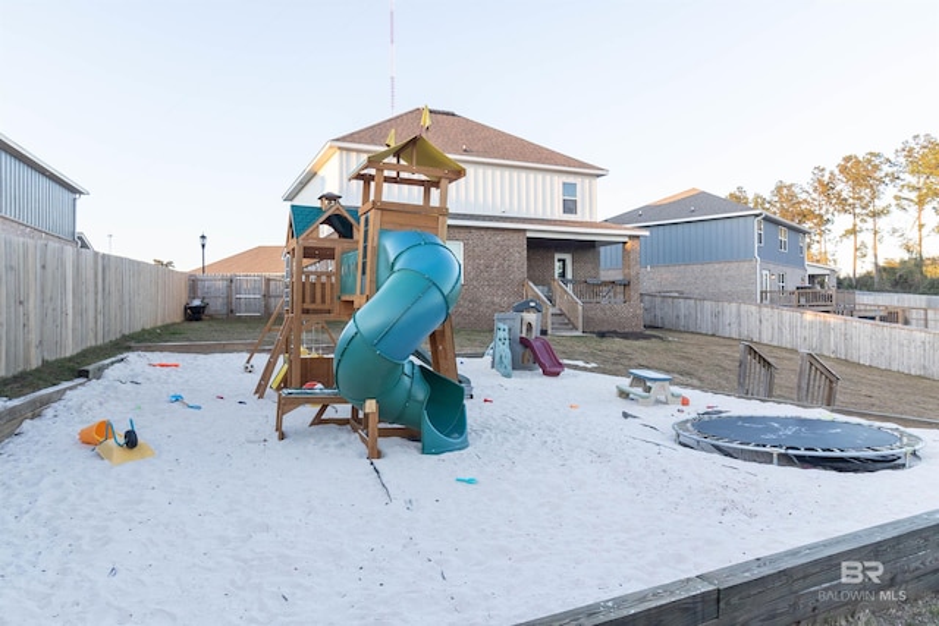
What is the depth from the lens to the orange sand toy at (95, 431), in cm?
622.3
